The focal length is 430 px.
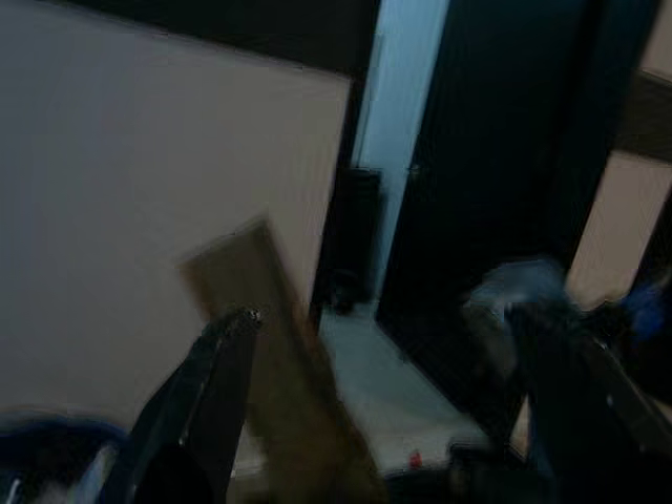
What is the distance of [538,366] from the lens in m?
0.096

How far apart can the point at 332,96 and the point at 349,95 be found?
37 millimetres

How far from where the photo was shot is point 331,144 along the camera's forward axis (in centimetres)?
88.6

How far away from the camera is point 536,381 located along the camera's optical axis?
9.7 cm

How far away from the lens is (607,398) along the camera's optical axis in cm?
7.4

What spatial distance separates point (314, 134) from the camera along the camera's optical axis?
0.866 meters

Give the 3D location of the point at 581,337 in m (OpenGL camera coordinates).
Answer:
(0.049, -0.018, -0.086)

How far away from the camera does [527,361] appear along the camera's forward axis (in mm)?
101

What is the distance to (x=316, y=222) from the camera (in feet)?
3.016

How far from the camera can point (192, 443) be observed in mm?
67

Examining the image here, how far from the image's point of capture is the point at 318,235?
0.930 meters

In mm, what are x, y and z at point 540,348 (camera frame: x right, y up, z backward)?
(45, -23, -96)

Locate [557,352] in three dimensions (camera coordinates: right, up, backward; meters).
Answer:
(0.046, -0.022, -0.090)
